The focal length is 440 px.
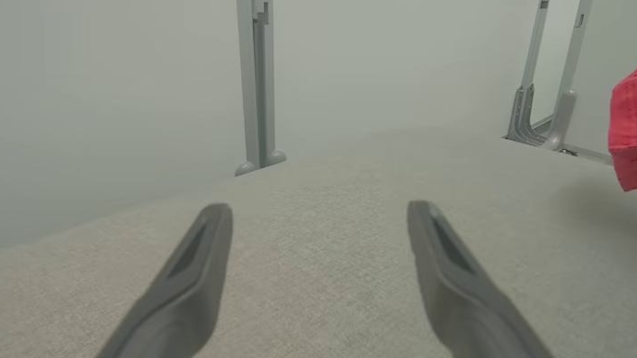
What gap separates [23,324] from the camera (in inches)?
9.19

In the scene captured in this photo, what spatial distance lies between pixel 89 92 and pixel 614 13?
1.23 metres

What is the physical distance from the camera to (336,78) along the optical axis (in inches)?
34.37

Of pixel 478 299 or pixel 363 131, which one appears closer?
pixel 478 299

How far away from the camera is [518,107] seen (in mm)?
1396

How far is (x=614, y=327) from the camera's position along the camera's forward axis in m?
0.23

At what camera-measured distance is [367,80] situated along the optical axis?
93.0cm

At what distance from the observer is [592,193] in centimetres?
39.1

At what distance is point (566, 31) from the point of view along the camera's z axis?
1266 millimetres

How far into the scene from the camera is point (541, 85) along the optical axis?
1386mm

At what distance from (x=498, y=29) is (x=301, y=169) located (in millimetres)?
993

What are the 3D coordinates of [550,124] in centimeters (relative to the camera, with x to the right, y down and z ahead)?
(75.6, -17.8, 143.3)

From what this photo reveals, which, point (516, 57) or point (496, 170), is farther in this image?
point (516, 57)

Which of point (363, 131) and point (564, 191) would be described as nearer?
point (564, 191)

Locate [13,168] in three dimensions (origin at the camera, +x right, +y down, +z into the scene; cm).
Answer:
(-37.7, -1.3, 54.7)

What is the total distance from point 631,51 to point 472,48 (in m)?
0.40

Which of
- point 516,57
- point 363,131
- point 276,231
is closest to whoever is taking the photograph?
point 276,231

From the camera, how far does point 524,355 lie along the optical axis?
2.56 inches

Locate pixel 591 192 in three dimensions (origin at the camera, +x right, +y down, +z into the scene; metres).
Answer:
(0.245, 0.013, 0.391)

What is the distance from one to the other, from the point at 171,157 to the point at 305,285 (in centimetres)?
49.0

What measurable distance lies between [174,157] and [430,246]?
65.3 cm

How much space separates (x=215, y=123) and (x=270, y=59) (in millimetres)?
145

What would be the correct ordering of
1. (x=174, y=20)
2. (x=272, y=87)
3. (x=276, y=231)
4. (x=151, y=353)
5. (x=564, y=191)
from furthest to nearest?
(x=272, y=87), (x=174, y=20), (x=564, y=191), (x=276, y=231), (x=151, y=353)
